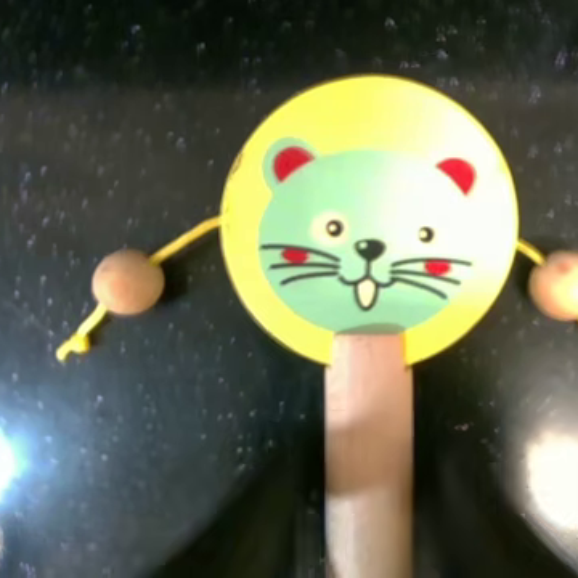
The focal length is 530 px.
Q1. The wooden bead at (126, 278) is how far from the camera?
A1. Approximately 0.092 m.

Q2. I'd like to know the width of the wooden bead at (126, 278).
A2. Approximately 0.012 m.

